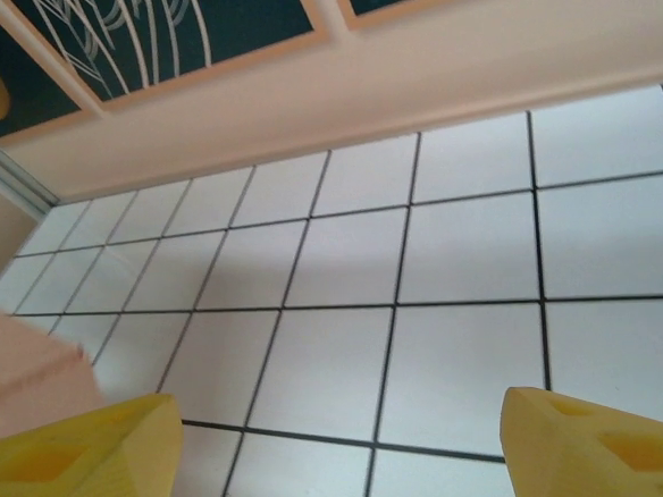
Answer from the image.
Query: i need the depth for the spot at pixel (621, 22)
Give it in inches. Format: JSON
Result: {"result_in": 14.0}
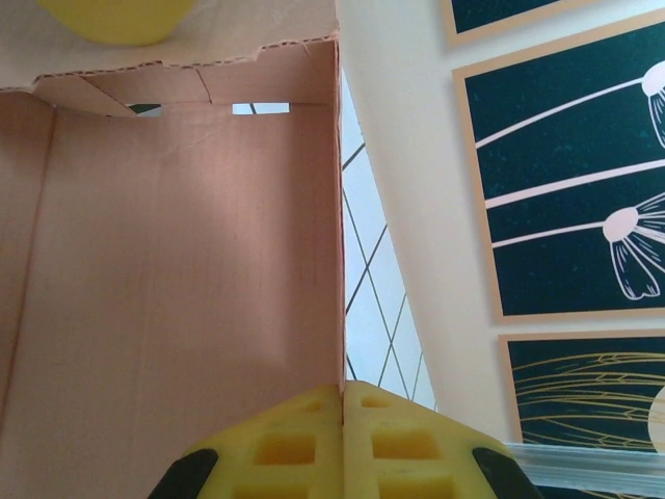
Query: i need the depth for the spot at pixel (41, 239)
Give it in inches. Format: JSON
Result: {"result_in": 6.0}
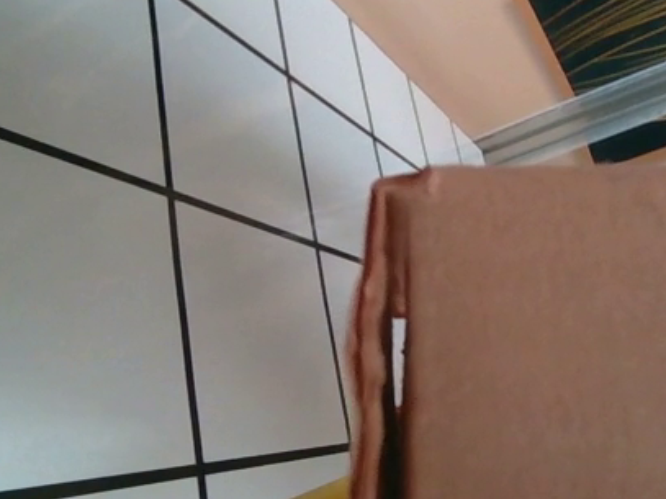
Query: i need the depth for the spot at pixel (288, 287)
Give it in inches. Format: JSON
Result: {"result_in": 11.6}
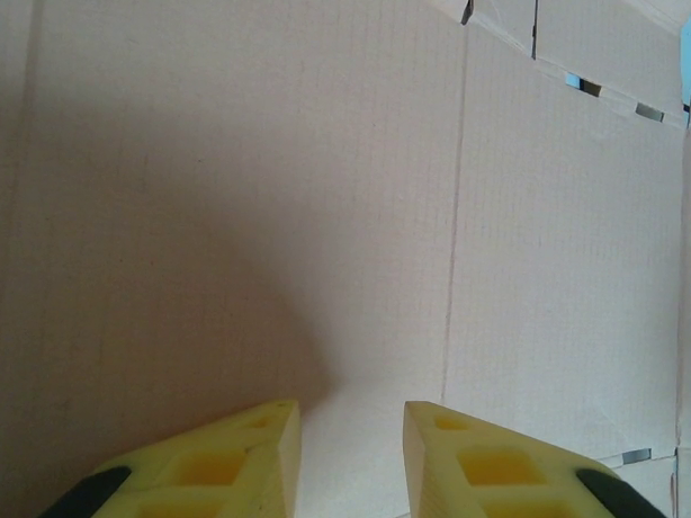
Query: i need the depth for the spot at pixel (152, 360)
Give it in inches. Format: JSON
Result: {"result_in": 3.0}
